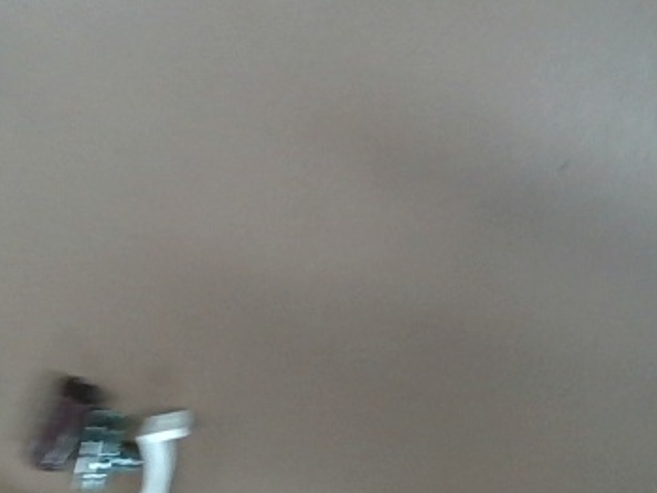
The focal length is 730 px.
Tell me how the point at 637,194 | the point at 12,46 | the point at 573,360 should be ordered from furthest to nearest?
1. the point at 573,360
2. the point at 637,194
3. the point at 12,46

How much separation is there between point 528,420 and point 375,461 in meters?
0.116

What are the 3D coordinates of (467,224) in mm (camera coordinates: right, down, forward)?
(91, -14, 481)

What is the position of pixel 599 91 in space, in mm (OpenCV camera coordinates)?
(169, -97, 459)

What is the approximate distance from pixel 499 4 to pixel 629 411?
31.0 centimetres

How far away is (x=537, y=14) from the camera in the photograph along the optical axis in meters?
0.440

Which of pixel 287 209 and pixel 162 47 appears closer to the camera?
pixel 162 47

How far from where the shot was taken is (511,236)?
48.6 centimetres

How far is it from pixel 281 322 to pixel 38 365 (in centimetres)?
16.8

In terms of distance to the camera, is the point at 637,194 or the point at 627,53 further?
the point at 637,194

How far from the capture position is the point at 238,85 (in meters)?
0.440

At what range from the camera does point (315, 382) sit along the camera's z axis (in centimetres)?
51.0

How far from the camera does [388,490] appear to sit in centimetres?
54.5

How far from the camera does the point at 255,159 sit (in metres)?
0.455

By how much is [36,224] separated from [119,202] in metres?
0.055

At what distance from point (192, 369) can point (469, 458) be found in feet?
0.708

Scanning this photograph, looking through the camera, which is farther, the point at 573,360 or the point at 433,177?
the point at 573,360

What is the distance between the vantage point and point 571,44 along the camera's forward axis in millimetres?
448

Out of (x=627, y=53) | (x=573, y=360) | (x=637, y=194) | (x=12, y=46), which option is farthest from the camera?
(x=573, y=360)

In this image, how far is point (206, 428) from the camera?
20.26 inches

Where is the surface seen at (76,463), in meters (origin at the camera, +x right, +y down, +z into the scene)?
(-0.181, 0.156, 0.514)

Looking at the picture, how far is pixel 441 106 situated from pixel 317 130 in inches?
3.07

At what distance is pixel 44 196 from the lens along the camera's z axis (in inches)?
17.79
